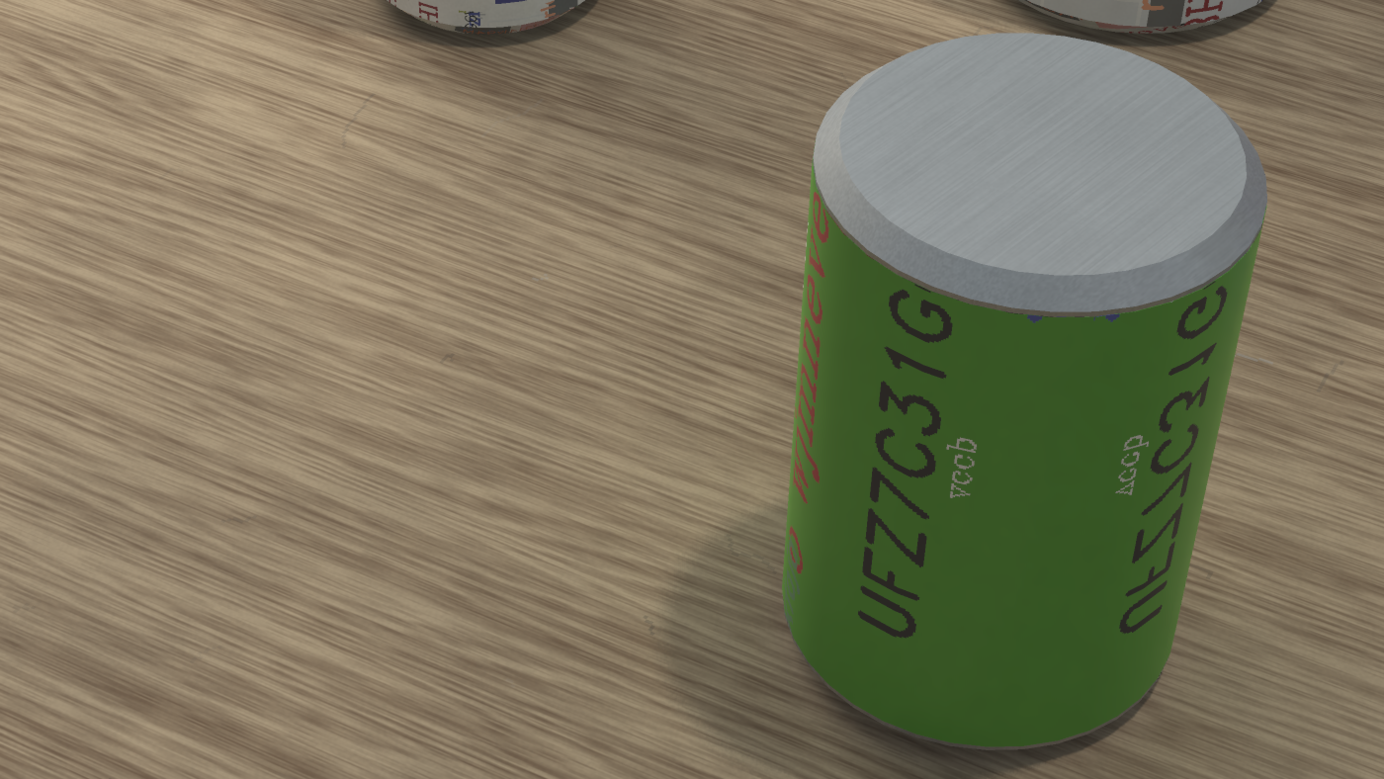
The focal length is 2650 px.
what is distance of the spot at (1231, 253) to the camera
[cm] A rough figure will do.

42 centimeters

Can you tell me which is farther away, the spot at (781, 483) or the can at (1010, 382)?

The spot at (781, 483)

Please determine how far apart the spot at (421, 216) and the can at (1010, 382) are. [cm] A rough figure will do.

21 centimeters

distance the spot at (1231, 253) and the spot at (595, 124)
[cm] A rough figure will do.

23 centimeters

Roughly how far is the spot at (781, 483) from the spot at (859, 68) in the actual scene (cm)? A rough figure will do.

15 centimeters

